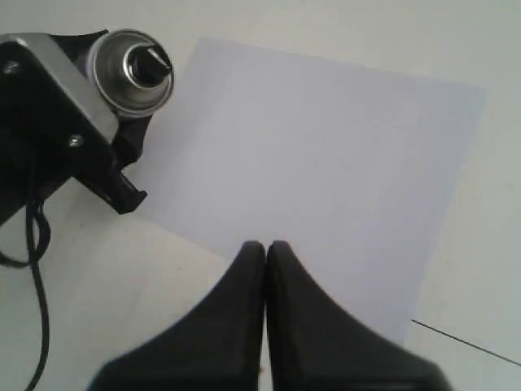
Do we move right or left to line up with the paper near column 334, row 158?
Right

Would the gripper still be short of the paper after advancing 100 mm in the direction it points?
Yes

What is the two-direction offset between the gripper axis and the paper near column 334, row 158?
Right by 69 mm, then down by 35 mm

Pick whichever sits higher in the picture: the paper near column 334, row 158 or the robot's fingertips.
The paper near column 334, row 158

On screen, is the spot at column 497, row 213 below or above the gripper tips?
Above

